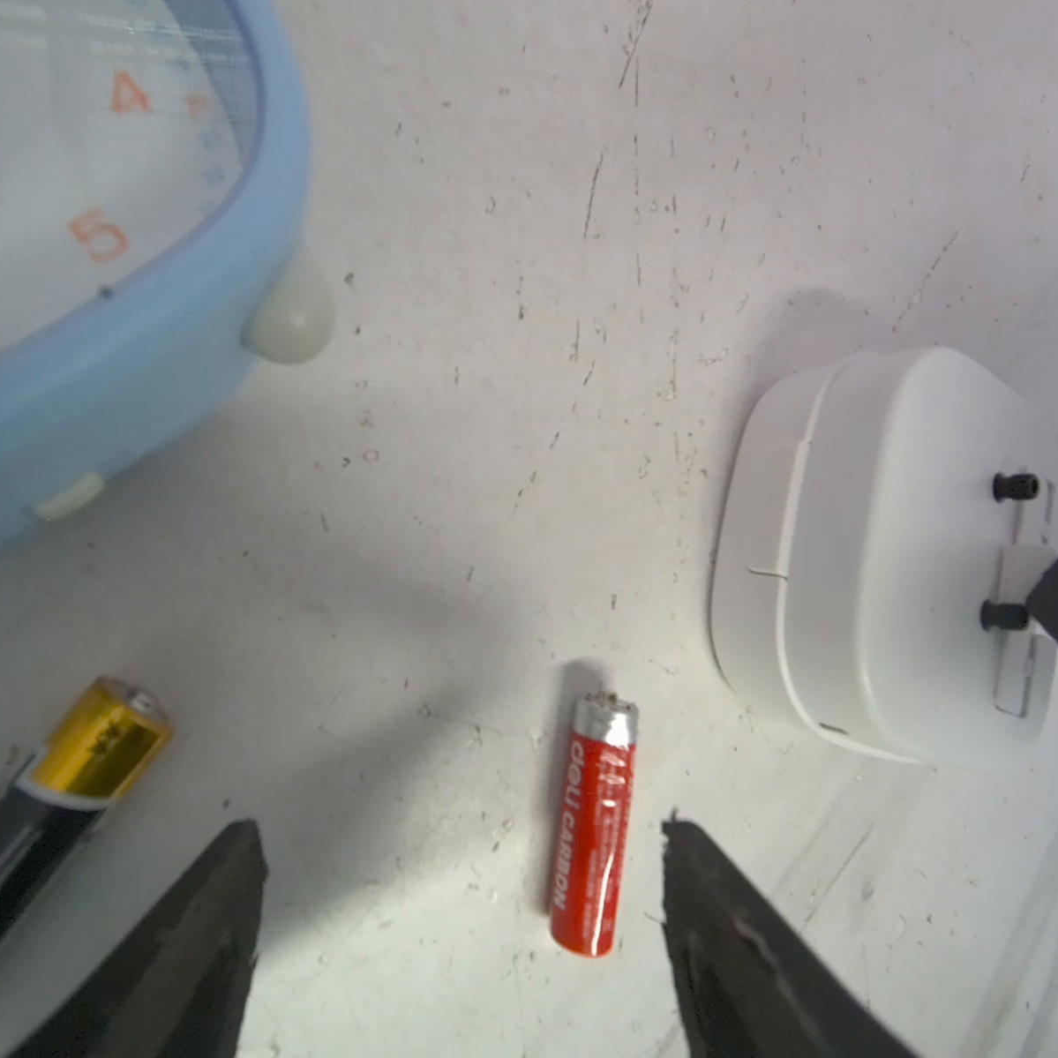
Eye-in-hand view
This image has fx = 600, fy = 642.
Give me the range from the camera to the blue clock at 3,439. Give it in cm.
Along the camera's viewing axis, the blue clock at 3,439 is 5.2cm out.

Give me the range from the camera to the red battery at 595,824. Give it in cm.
Along the camera's viewing axis, the red battery at 595,824 is 12.7cm out.

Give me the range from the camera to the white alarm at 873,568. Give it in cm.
Along the camera's viewing axis, the white alarm at 873,568 is 12.1cm out.

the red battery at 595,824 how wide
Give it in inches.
A gripper closing on the red battery at 595,824 needs an opening of about 0.6in.

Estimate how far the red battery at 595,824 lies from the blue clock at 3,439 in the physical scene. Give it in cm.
distance from the blue clock at 3,439 to the red battery at 595,824 is roughly 12.1cm

